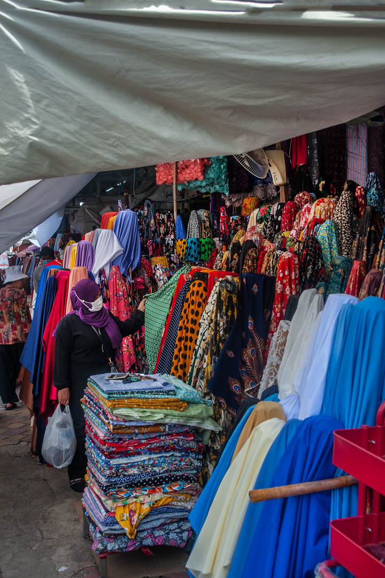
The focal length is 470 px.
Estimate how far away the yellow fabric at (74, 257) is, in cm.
590.2
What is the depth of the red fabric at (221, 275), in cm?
322.9
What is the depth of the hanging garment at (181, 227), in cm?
699.6
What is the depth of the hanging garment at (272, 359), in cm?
235.2
